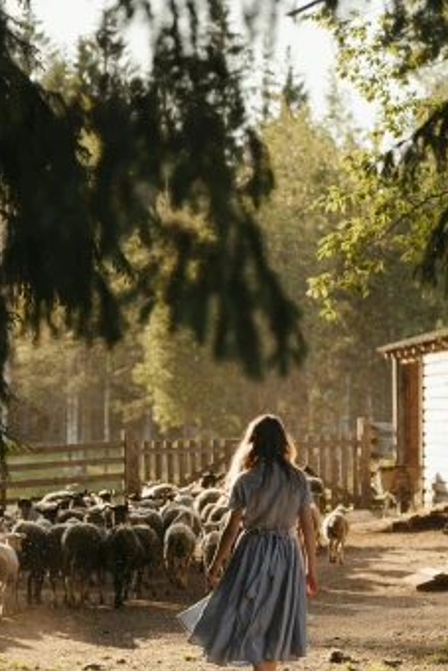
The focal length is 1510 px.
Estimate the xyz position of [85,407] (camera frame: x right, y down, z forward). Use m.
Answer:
(-6.25, 3.26, 67.91)

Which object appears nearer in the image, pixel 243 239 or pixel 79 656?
pixel 243 239

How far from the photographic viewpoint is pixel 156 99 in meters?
4.44

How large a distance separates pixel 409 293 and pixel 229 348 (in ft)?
170

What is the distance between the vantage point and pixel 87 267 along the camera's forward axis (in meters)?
4.91

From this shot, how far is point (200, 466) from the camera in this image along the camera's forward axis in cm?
3417

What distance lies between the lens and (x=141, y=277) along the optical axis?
443 centimetres

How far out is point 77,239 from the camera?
15.9 feet

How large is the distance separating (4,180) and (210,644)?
3.83m

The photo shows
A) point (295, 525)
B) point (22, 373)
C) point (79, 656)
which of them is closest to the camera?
point (295, 525)

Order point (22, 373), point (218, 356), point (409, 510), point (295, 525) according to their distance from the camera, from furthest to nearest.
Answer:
point (22, 373) > point (409, 510) > point (295, 525) > point (218, 356)

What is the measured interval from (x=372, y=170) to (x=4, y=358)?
245 cm

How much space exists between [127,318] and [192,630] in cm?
488

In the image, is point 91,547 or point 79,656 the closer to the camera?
point 79,656

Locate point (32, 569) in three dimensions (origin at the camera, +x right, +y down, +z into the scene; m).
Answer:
(-2.20, 2.69, 17.16)

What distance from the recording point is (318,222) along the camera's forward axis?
5842 cm

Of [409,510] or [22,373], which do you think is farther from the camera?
[22,373]

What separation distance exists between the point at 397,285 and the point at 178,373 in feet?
29.4

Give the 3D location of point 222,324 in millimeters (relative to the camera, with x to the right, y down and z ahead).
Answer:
(-6, -30, 4268)

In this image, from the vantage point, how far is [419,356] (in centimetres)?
3164

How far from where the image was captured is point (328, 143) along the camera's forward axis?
215ft

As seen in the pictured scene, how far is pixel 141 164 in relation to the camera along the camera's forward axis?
171 inches

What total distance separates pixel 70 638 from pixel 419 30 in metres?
10.8
